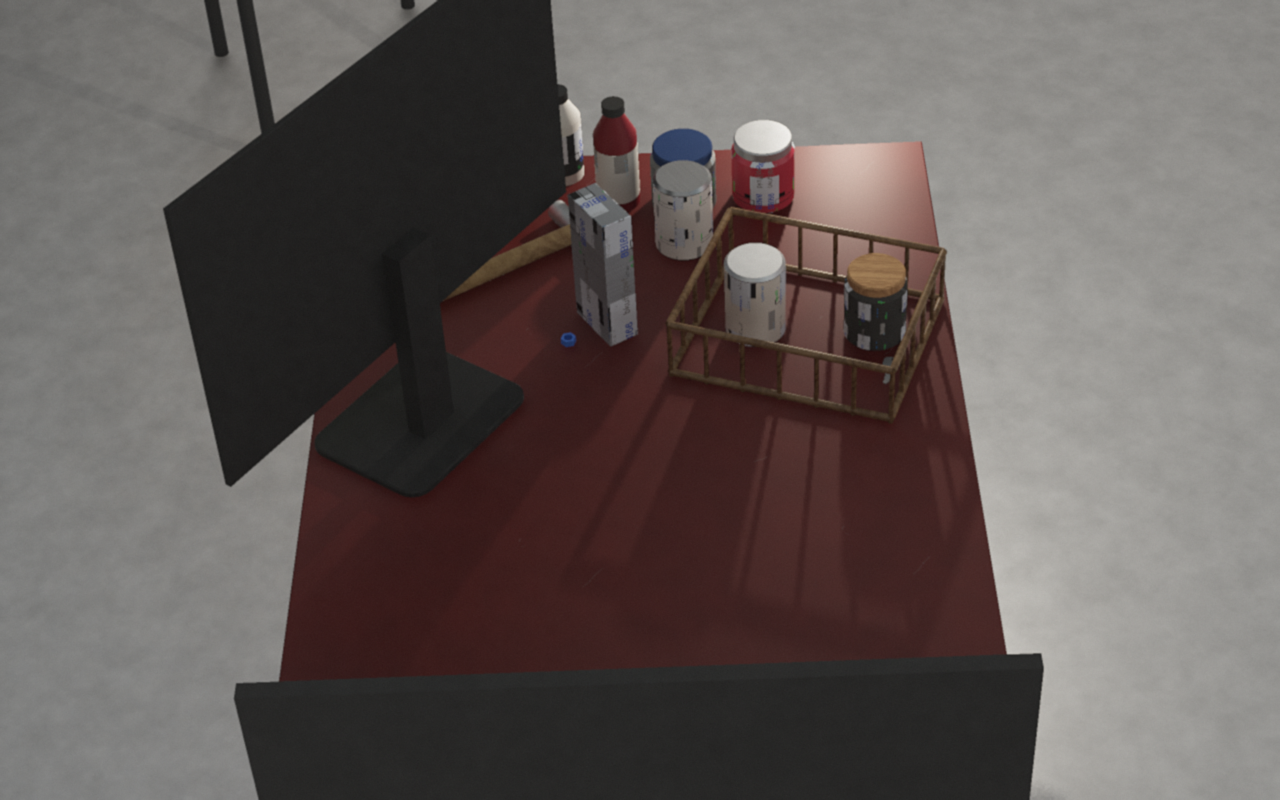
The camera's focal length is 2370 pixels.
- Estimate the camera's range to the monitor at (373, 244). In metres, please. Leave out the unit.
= 2.60
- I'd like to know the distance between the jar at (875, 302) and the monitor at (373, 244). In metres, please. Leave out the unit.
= 0.62
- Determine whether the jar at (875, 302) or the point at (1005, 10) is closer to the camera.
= jar at (875, 302)
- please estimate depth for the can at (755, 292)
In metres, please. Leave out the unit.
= 2.83
